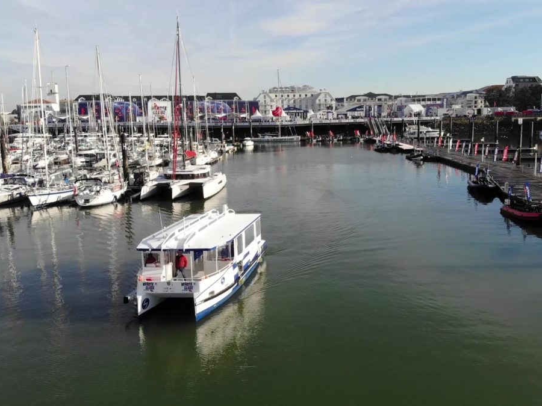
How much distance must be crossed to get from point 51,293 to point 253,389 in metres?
10.4

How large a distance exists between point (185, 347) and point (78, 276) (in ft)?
27.7

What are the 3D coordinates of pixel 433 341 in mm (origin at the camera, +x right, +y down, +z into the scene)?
(4862, 4149, 15236)

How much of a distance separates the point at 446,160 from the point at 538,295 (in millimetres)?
46984

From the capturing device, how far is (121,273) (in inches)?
864

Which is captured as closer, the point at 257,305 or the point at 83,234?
the point at 257,305

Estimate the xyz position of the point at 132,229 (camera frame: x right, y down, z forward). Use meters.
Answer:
(-8.17, 1.56, 30.60)

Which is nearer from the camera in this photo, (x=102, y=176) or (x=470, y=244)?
(x=470, y=244)

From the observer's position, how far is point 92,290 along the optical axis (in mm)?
19989

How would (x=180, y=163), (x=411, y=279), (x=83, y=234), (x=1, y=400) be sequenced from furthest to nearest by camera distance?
(x=180, y=163), (x=83, y=234), (x=411, y=279), (x=1, y=400)

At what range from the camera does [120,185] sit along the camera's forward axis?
40.6 metres

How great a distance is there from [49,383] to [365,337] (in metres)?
8.94

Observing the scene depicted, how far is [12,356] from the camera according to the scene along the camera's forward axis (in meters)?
15.2

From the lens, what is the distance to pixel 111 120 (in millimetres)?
48651

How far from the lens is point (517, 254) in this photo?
2348 centimetres

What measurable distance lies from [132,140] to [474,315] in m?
68.9

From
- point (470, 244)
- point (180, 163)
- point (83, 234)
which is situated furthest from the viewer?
point (180, 163)

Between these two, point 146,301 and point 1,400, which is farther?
point 146,301

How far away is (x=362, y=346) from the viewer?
15125 mm

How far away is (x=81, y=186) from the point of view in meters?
41.5

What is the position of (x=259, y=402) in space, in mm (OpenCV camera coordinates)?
(-289, 4983, 12831)

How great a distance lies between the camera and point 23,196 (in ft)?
132

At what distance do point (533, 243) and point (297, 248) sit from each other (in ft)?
38.8
